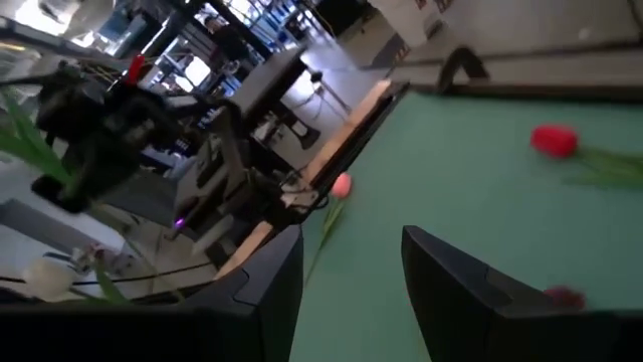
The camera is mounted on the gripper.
**Question:** The gripper tips — how far from the red tulip at pixel (555, 139) (mm)? Number only.
**Answer:** 344

